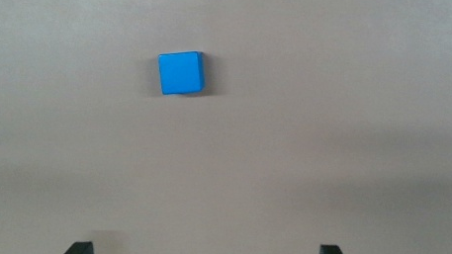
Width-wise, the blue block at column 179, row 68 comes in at 5.3 cm.
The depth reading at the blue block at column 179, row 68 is 47.3 cm.
